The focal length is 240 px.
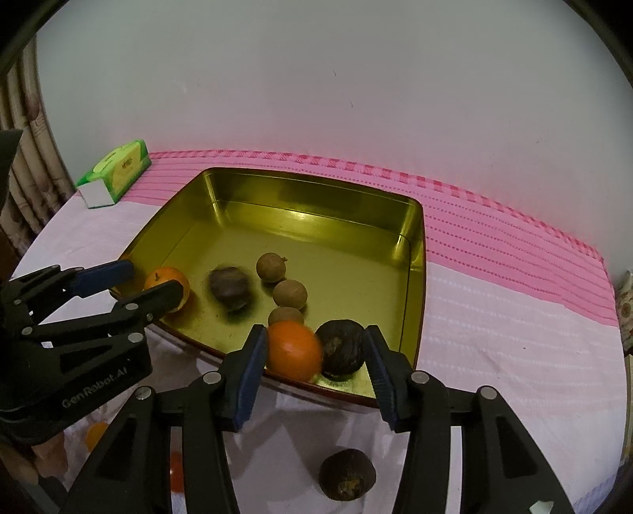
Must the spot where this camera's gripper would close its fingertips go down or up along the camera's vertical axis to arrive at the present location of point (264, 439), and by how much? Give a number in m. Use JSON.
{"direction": "down", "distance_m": 0.075}

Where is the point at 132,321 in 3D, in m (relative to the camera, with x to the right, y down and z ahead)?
(-0.086, 0.025, 0.088)

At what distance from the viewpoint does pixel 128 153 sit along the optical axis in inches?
11.89

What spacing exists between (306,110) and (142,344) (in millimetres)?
334

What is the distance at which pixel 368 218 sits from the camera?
0.23m

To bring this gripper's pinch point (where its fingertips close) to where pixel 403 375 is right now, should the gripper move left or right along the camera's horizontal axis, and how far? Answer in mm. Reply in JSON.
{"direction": "right", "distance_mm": 31}

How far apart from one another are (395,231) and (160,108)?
18.85 inches

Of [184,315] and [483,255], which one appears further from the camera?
[483,255]

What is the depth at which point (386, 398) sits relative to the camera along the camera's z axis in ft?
0.24

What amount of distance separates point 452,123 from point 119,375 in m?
0.38

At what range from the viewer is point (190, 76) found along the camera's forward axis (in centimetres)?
27.0

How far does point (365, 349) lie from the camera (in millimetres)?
108

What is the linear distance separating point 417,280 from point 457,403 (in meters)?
0.11

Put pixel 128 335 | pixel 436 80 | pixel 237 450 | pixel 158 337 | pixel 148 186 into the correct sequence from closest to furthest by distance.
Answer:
pixel 128 335
pixel 237 450
pixel 158 337
pixel 436 80
pixel 148 186

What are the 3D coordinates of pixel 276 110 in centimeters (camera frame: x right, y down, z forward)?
(-5.6, -23.0, 29.9)

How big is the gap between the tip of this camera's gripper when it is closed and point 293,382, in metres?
0.03

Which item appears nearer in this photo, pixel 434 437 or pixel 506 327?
pixel 434 437

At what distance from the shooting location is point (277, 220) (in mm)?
253

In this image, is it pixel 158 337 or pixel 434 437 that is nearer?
pixel 434 437

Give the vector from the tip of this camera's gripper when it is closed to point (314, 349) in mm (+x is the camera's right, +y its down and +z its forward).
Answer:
(-1, 10, 4)

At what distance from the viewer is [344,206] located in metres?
0.23

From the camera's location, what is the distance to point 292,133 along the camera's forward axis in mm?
322

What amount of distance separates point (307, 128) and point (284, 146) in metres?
0.05

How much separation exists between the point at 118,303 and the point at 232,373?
7.3cm

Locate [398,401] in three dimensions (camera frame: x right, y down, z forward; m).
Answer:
(0.027, 0.044, 0.067)

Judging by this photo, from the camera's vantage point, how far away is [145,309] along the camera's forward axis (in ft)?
0.34

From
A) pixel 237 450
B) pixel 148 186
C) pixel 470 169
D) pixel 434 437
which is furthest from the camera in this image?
pixel 148 186
